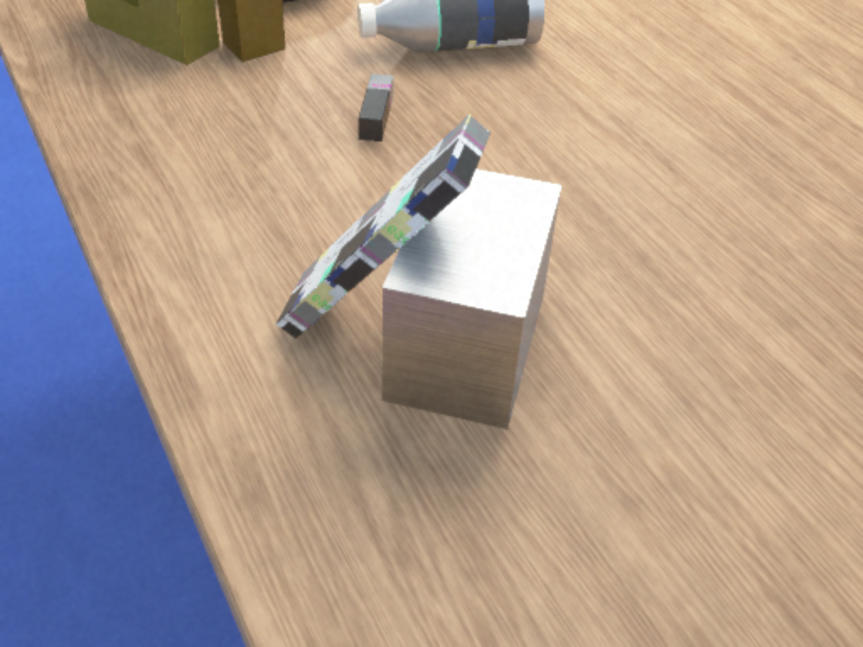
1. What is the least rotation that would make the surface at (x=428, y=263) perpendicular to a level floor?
Approximately 90 degrees
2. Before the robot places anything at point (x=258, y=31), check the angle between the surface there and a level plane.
Approximately 90 degrees
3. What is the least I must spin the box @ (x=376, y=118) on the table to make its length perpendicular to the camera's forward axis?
Approximately 84 degrees
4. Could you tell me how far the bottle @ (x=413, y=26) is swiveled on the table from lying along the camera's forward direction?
Approximately 76 degrees
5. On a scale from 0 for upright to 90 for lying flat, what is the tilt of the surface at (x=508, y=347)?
Approximately 0 degrees
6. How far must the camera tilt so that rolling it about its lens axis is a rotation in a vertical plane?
Approximately 45 degrees
